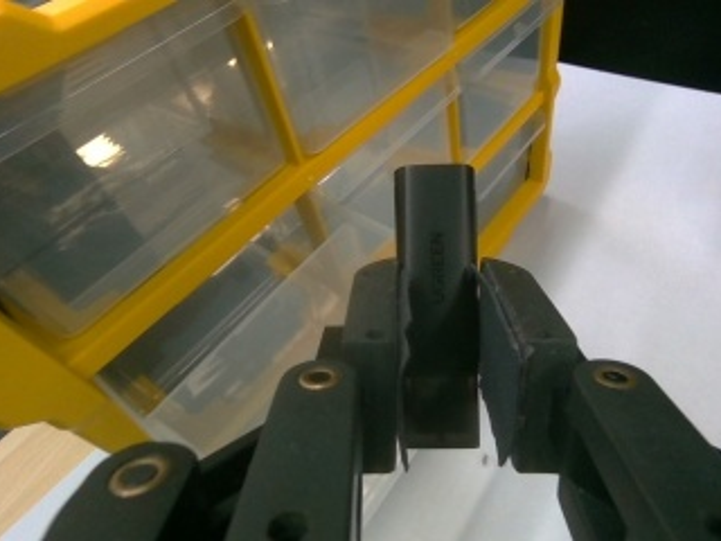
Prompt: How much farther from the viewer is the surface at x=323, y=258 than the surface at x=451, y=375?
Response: 13 centimetres

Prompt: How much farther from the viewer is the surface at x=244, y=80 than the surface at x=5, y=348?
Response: 4 centimetres

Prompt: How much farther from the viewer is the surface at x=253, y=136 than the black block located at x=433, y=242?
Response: 11 centimetres

